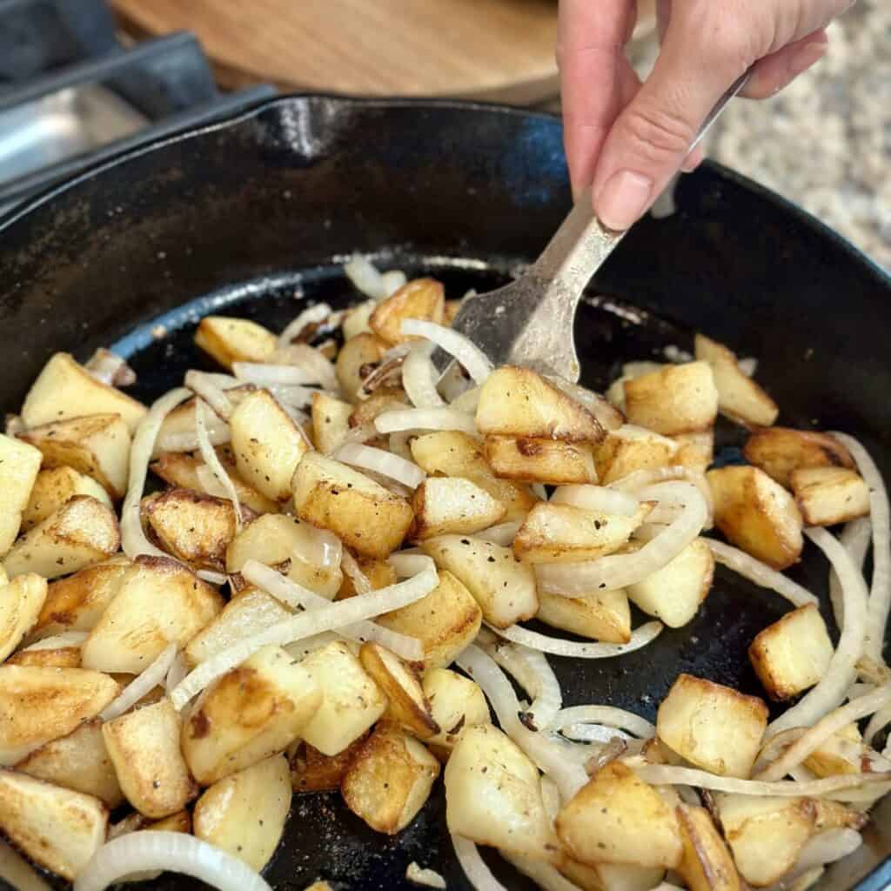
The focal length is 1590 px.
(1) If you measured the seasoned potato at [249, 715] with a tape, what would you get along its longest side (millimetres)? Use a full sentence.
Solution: Measured along its longest side, the seasoned potato at [249, 715] is about 37 mm.
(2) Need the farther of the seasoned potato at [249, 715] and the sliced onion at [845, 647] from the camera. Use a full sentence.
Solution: Comparing how far the seasoned potato at [249, 715] and the sliced onion at [845, 647] are from the camera, the farther is the sliced onion.
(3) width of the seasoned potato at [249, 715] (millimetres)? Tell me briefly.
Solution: Width-wise, the seasoned potato at [249, 715] comes in at 23 mm.
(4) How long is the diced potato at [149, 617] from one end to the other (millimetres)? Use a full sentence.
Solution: A ruler laid along the diced potato at [149, 617] would read about 38 mm.
